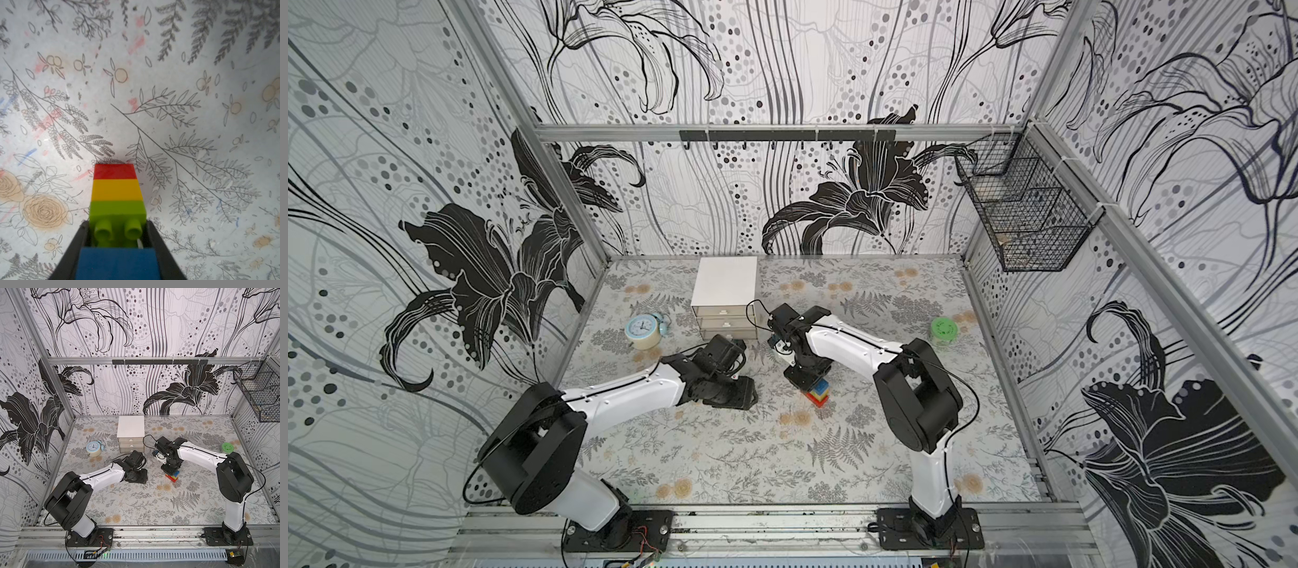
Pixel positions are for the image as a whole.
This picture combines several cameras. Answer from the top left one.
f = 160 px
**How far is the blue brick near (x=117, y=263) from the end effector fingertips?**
It's 32 mm.

